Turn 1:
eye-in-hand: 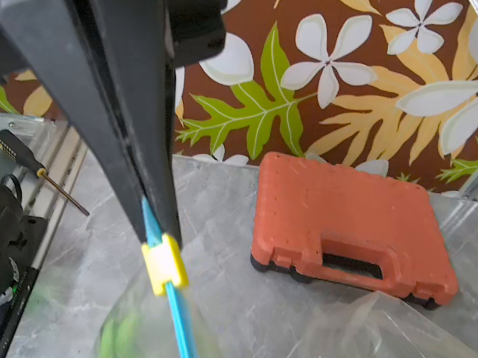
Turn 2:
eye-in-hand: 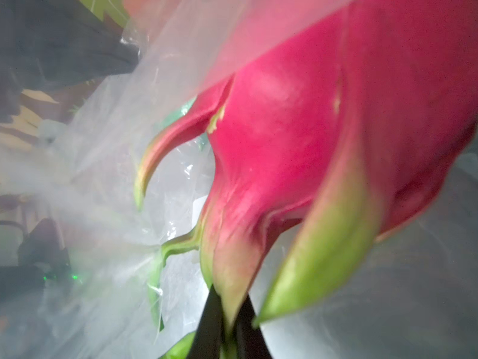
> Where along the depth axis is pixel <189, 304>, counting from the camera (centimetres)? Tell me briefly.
Close to 18.5 cm.
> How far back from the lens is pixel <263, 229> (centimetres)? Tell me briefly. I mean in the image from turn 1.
Around 48.8 cm.
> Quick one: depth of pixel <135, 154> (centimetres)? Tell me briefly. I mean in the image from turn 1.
Roughly 10.5 cm.
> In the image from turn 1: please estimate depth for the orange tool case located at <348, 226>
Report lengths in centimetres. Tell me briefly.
51.8 cm from the camera.
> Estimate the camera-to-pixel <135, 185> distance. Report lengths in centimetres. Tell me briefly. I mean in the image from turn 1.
Estimated at 10.5 cm.
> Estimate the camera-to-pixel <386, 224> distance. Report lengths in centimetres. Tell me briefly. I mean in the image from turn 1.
Somewhere near 53.7 cm.
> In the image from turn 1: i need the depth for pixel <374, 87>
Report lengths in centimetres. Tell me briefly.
Looks like 60.3 cm.
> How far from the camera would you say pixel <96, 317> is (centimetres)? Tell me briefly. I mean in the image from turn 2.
The depth is 21.6 cm.
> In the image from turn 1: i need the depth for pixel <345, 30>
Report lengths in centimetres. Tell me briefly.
Pixel <345, 30> sits about 53.6 cm away.
